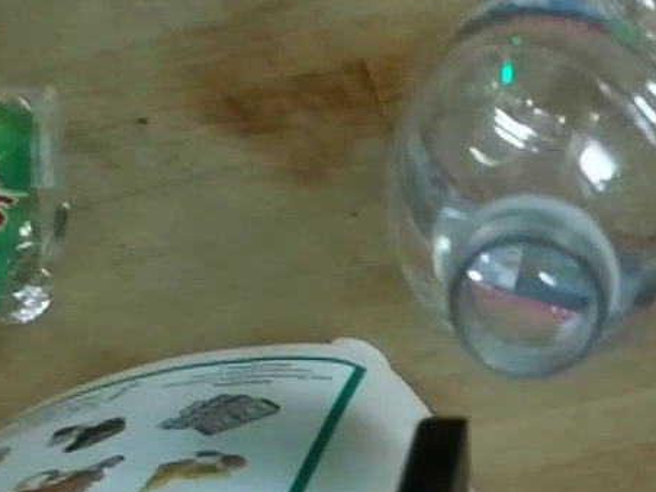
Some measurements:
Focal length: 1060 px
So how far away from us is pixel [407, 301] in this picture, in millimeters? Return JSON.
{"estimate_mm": 382}

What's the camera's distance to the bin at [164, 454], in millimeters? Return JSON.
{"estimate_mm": 315}

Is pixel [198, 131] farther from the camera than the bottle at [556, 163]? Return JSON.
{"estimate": true}

